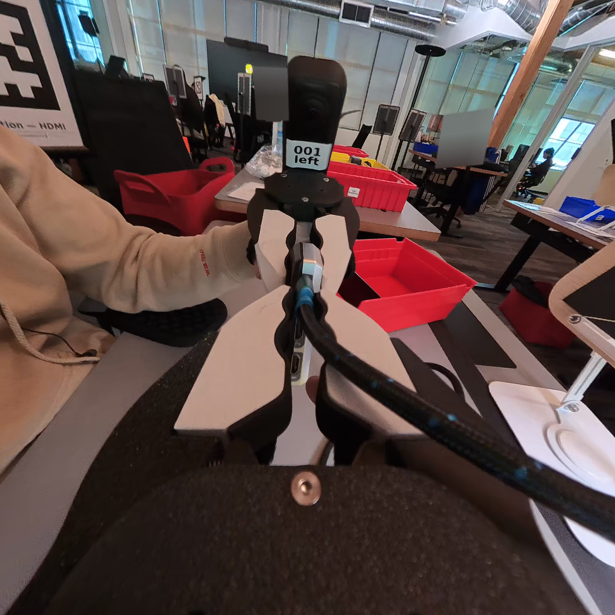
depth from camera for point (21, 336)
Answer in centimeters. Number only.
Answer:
28.0
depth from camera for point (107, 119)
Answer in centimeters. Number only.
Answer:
89.5
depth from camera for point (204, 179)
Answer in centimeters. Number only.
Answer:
116.1
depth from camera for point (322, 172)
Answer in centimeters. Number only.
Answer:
24.9
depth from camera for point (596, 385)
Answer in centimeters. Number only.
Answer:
153.6
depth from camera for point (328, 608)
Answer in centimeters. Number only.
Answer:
3.7
